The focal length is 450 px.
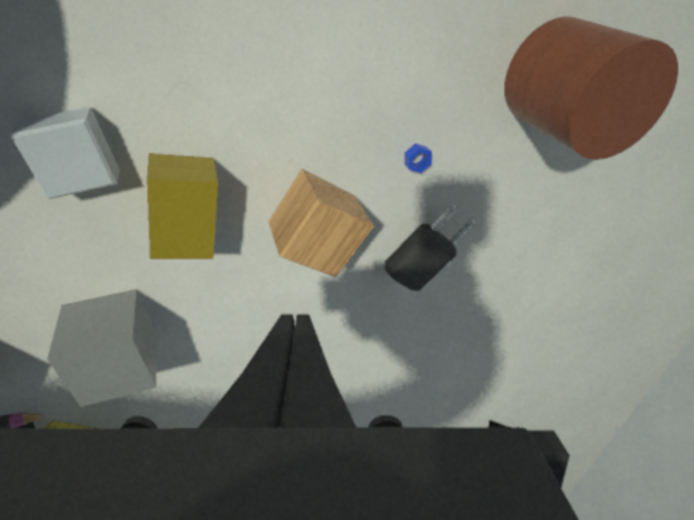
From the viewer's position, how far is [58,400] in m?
0.27

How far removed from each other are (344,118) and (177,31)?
0.08 m

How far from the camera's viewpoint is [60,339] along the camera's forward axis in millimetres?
215

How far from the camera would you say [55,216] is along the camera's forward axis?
0.21 metres

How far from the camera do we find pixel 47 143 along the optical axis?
0.568 ft

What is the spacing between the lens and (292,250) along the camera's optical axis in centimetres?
21.6

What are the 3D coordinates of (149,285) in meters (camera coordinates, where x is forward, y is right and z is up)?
(0.244, -0.108, -0.014)

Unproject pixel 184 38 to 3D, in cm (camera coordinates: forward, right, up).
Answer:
(18.1, -6.5, 8.8)

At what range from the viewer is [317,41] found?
7.79 inches

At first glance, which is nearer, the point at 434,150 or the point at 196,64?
the point at 196,64

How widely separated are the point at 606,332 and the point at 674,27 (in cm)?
26.2

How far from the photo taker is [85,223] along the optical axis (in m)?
0.21

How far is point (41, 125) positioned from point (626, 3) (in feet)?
0.89

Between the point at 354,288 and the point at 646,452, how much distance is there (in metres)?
0.47

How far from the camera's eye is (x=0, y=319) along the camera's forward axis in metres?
0.23
